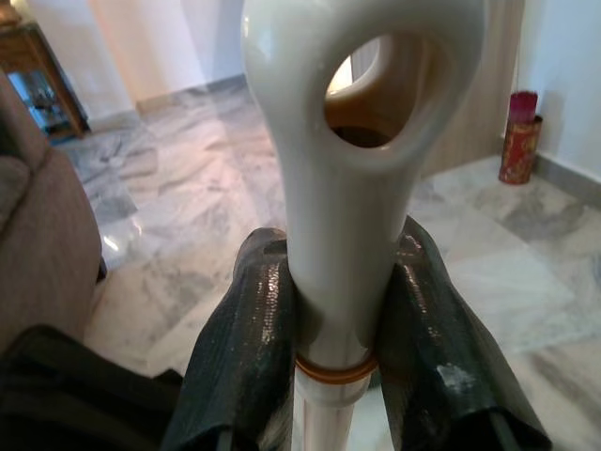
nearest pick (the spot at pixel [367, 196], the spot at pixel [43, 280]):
The spot at pixel [367, 196].
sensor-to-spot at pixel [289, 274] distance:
3 inches.
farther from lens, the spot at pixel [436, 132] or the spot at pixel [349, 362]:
The spot at pixel [349, 362].
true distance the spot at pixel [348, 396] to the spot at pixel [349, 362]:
1 inch.
